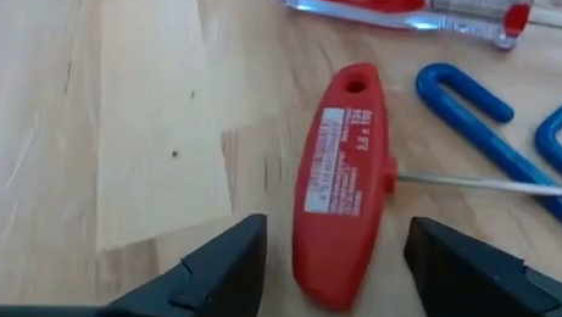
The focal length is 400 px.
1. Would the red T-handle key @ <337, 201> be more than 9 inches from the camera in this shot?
no
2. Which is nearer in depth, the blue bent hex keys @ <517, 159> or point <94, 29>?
the blue bent hex keys @ <517, 159>
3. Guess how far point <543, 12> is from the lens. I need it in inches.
5.0 inches
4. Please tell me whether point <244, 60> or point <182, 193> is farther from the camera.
point <244, 60>
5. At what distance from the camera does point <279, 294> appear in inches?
4.1 inches
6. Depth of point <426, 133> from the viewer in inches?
4.8 inches
